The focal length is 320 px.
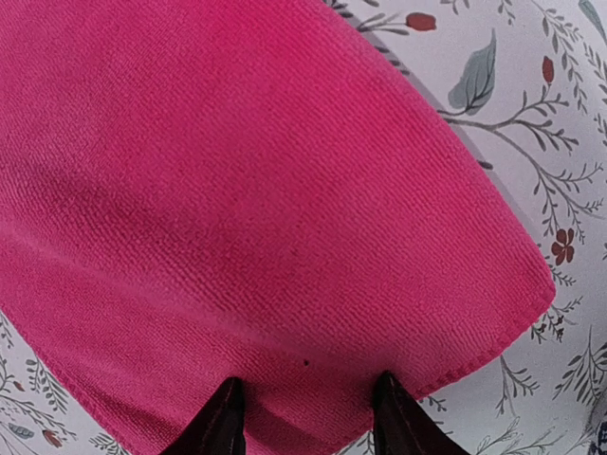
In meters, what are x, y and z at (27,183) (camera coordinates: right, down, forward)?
(-0.088, -0.013, 0.076)

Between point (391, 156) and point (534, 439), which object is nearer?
point (391, 156)

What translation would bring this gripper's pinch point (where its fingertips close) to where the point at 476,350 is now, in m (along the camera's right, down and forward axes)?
(0.058, -0.009, 0.002)

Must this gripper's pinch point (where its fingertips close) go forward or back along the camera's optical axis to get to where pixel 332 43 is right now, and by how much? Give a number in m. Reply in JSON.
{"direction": "back", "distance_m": 0.018}

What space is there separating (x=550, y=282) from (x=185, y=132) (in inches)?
5.00

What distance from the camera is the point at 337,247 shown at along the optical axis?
86 mm

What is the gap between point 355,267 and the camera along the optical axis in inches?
3.43

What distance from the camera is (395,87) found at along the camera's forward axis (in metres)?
0.078

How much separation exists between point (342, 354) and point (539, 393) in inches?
4.02

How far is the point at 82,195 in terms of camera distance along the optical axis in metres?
0.079

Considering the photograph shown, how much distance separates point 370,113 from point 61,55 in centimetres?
9.7

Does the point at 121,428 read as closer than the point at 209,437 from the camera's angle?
No

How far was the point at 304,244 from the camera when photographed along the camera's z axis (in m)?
0.086

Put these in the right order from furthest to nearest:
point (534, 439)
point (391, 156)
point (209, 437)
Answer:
point (534, 439) → point (391, 156) → point (209, 437)

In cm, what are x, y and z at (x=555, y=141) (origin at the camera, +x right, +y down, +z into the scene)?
(8.6, -2.9, 8.5)

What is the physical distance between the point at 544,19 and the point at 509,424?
16.8cm

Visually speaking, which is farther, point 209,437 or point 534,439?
point 534,439

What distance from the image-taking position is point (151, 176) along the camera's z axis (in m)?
0.080

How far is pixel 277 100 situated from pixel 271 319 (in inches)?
2.34

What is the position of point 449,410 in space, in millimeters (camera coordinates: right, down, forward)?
(56, 72, 102)

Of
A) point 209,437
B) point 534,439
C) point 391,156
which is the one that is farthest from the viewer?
point 534,439

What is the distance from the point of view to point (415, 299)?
0.089 meters

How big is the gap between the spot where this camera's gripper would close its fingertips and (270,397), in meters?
0.013

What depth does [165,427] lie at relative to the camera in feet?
0.314

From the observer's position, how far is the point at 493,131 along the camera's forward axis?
3.31 inches

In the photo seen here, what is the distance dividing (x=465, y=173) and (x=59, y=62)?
0.420ft

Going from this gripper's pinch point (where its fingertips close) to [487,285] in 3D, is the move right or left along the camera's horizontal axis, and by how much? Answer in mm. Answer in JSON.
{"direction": "right", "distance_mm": 56}
